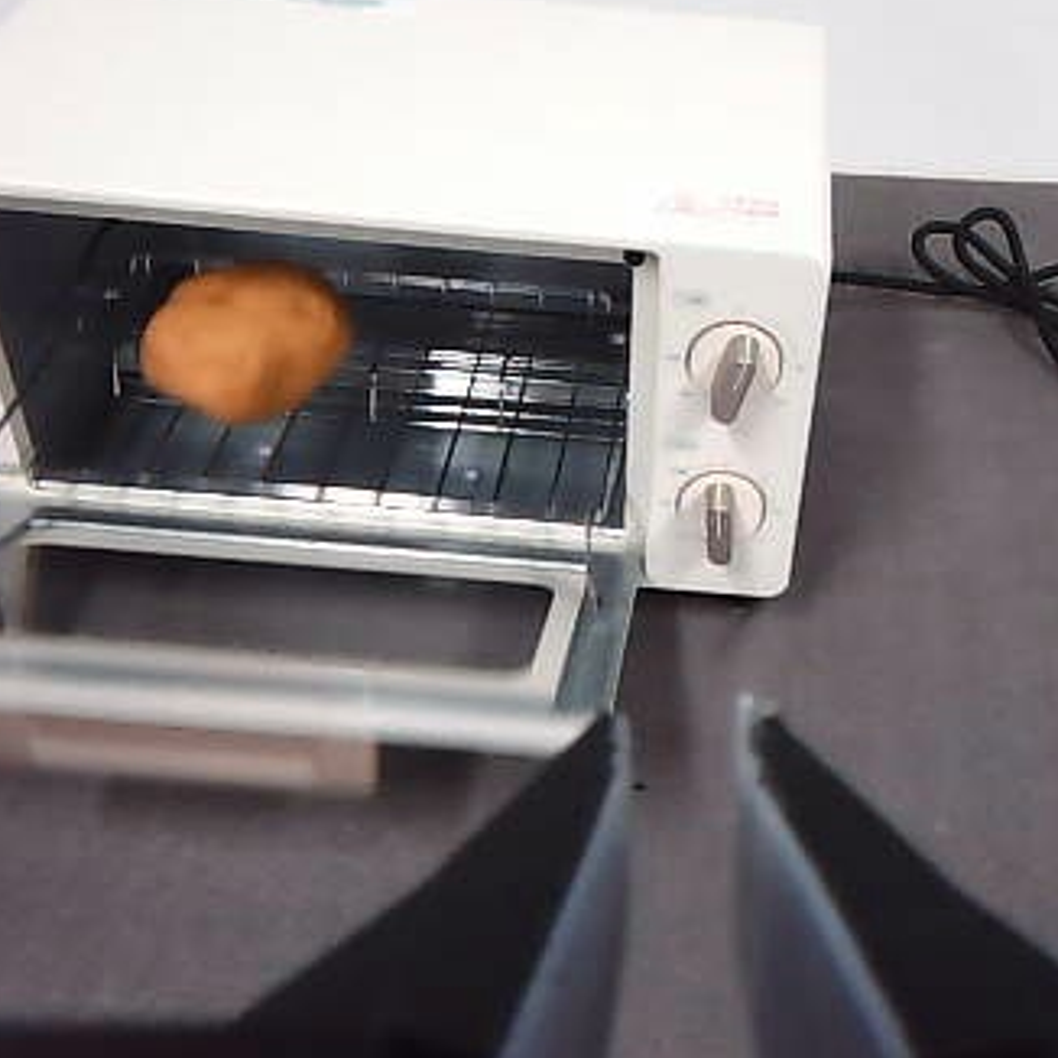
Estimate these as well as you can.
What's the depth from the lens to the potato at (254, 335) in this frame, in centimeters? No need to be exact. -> Roughly 59 centimeters from the viewpoint.
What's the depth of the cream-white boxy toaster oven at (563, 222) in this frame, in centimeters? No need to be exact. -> Roughly 54 centimeters from the viewpoint.
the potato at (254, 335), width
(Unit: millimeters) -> Around 74 millimeters across.
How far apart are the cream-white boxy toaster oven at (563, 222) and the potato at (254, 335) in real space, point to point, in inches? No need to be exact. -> 6 inches or so.
